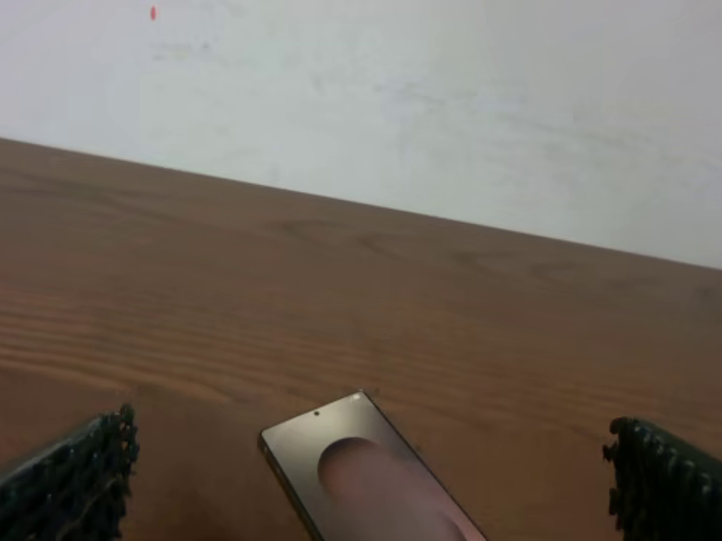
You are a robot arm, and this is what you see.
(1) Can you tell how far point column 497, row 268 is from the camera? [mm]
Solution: 547 mm
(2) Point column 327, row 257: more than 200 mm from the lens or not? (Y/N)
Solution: Y
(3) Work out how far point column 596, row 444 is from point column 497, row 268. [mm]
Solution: 241 mm
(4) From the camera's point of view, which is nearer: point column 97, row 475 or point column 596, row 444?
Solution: point column 97, row 475
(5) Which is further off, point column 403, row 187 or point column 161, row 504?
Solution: point column 403, row 187
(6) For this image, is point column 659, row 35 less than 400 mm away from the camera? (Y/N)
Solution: N
